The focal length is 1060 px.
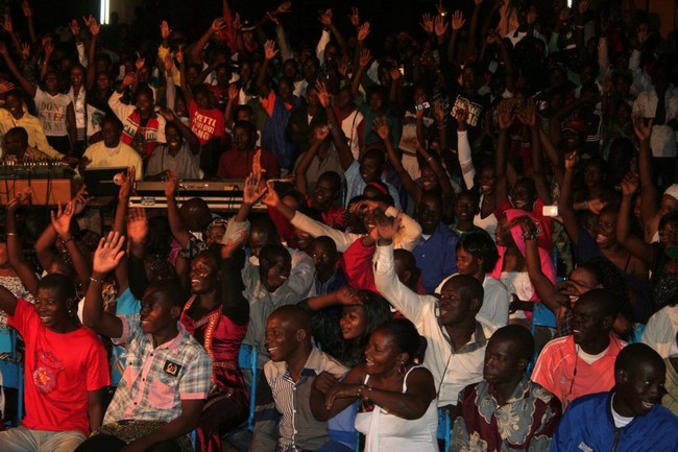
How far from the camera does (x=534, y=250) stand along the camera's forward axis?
23.5 feet

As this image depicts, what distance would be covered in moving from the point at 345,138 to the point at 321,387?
4855mm

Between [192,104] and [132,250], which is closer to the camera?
[132,250]

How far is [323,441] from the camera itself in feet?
19.9

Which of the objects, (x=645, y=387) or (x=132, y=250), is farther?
(x=132, y=250)

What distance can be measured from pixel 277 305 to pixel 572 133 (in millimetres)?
4480

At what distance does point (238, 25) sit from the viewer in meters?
14.0

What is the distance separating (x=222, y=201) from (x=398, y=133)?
277 centimetres

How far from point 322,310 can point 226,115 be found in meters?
5.20

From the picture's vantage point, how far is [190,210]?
891cm

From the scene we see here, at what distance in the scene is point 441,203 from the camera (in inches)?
340

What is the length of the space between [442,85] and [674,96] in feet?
8.92

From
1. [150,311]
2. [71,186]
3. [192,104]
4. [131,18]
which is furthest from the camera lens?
[131,18]

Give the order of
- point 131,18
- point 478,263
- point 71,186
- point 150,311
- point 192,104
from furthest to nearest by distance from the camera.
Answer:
1. point 131,18
2. point 192,104
3. point 71,186
4. point 478,263
5. point 150,311

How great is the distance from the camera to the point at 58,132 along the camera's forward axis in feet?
40.6

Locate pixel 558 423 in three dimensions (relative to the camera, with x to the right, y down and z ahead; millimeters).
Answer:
(1111, 997, 5363)

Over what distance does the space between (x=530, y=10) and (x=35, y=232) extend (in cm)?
767

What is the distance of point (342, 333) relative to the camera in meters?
6.86

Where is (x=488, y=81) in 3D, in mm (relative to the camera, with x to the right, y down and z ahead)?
(1823, -1753, 12914)

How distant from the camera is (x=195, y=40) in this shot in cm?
1592

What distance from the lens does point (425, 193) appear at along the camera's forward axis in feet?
28.5

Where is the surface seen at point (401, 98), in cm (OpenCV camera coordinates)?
(72, -147, 1223)

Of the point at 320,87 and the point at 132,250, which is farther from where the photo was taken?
the point at 320,87
